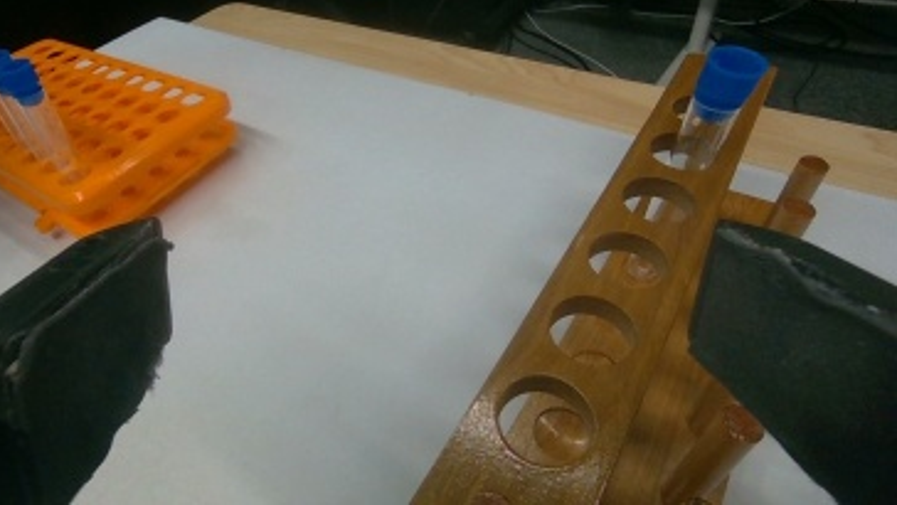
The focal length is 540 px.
Question: The orange rack at (151, 129) is the target. Does the blue cap at (735, 67) need to go farther from the camera or closer to it to reach it? Answer with one word.
Answer: farther

Question: Could you check if the blue cap at (735, 67) is to the left or right of the orange rack at (151, 129) in this image?
Answer: right

